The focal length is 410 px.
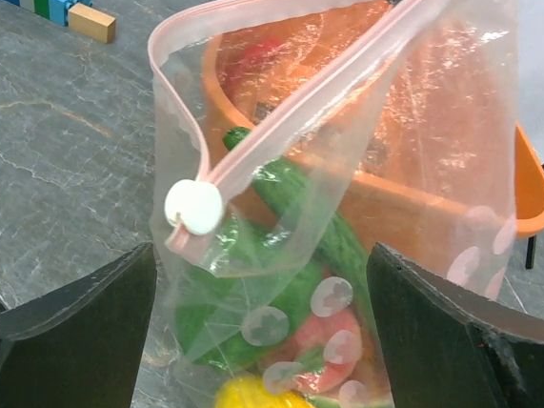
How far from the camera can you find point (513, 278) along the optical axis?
0.49m

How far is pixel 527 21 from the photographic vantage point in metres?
0.63

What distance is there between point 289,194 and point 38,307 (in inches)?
3.22

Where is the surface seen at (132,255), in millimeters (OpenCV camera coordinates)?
(-43, 16, 127)

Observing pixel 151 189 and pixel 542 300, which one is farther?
pixel 542 300

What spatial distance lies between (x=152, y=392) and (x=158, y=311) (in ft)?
0.20

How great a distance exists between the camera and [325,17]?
208 mm

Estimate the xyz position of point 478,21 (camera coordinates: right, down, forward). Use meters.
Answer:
(0.085, -0.075, 0.170)

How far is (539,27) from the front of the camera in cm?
62.7

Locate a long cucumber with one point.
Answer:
[312,214]

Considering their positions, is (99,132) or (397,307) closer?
(397,307)

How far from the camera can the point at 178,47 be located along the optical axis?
19.9cm

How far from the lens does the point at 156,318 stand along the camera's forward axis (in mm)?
319

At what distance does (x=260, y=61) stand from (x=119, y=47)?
1.204 ft

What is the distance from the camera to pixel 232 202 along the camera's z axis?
132mm

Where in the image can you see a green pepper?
[240,294]

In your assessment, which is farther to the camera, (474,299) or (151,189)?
(151,189)

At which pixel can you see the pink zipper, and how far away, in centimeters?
(312, 99), 13.0 centimeters

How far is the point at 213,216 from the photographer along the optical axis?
4.81 inches

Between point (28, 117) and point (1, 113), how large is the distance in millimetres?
23
